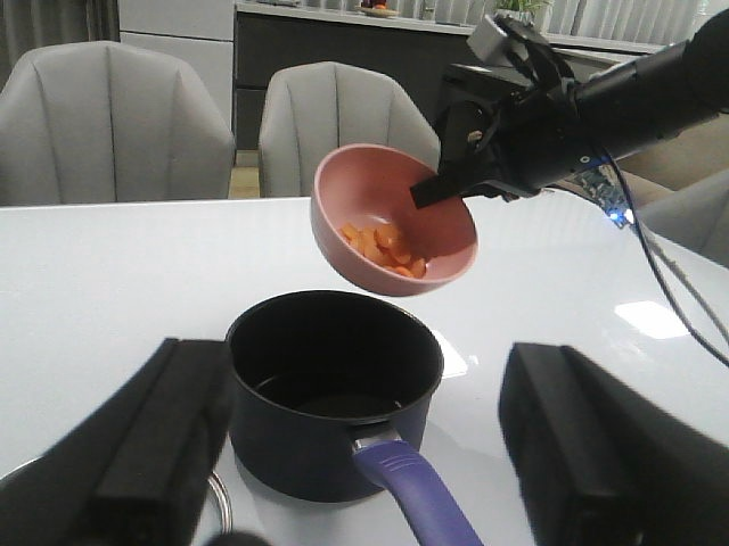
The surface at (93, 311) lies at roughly 0.590 metres from the camera.
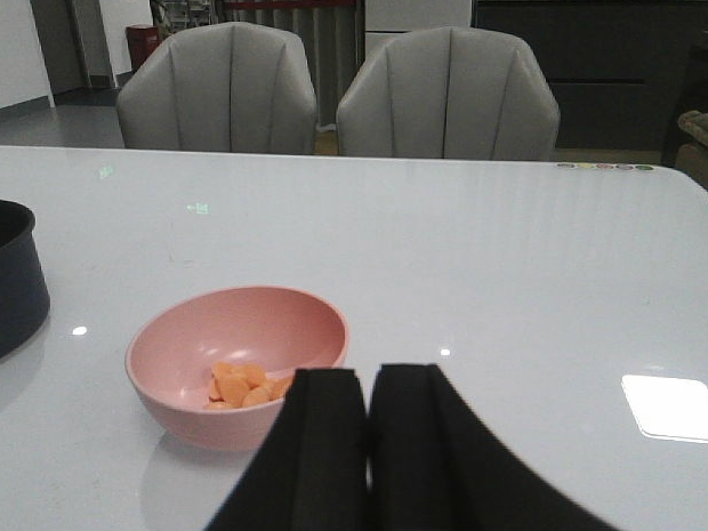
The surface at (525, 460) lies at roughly 0.339 metres from the camera.
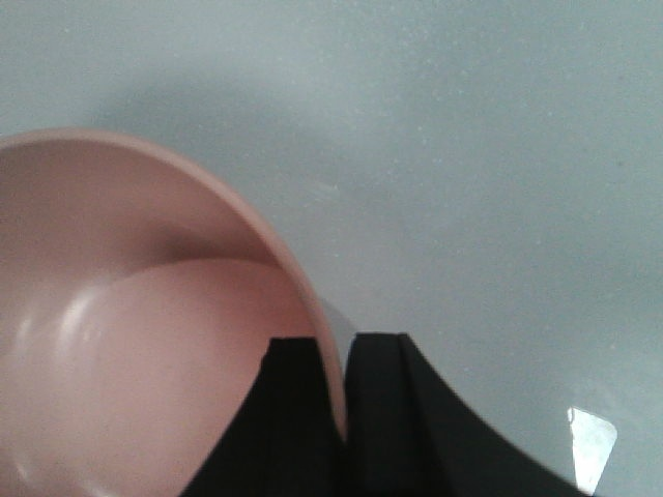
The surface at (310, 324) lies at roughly 0.151 metres from the camera.
